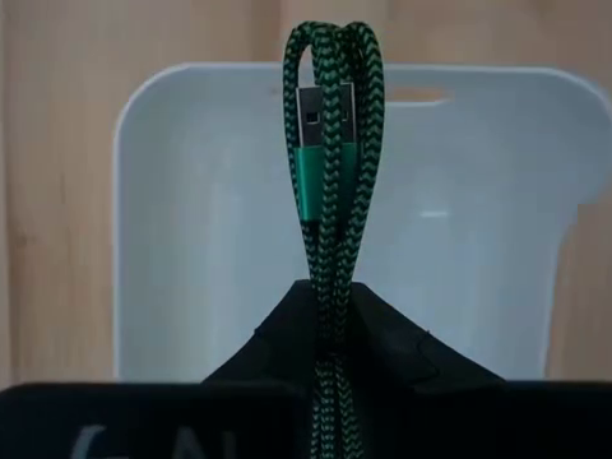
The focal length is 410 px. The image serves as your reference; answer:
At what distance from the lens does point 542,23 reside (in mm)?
193

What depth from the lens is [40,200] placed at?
20.4 cm

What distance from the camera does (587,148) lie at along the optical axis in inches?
7.76

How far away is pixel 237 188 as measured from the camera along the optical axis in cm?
20.1

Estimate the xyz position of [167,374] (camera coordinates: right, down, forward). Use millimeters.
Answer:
(-71, 74, 209)

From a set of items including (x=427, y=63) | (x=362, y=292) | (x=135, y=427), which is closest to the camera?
(x=135, y=427)

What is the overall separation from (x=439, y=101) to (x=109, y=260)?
7.09 inches

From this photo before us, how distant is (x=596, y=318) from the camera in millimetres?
203

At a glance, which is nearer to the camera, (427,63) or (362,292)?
(362,292)

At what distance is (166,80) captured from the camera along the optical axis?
196 mm

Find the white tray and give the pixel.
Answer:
[203, 255]

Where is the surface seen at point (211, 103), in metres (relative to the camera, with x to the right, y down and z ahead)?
(-0.046, -0.060, 0.197)

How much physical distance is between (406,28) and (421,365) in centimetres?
17.6

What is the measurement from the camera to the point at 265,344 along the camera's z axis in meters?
0.070

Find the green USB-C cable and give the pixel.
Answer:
[329, 152]

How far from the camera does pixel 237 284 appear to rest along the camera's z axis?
0.205m

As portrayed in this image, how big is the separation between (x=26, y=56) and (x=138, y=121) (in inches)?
2.54

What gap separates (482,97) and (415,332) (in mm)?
157

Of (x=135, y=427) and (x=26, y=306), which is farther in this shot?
(x=26, y=306)
